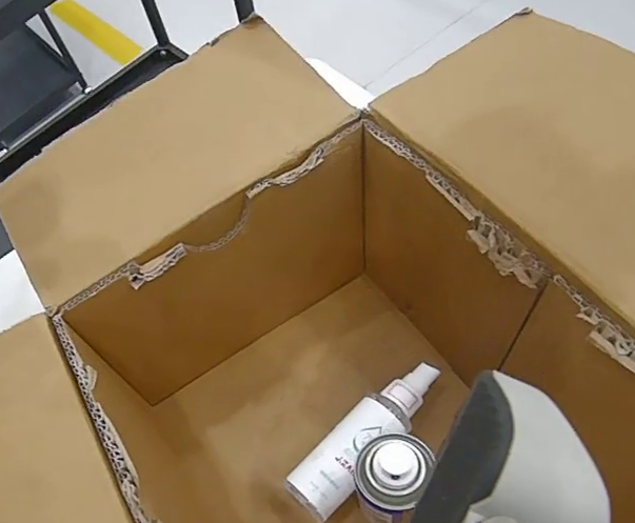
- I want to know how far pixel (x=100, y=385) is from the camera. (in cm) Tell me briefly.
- The distance from the camera to pixel (x=100, y=385) is 28 cm.
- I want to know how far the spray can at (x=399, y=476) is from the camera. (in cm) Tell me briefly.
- The distance from the camera to the spray can at (x=399, y=476) is 26 cm.
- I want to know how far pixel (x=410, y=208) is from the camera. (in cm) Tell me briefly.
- The distance from the camera to pixel (x=410, y=208) is 34 cm.
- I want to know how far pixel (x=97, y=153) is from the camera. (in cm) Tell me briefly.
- The distance from the camera to pixel (x=97, y=153) is 34 cm.
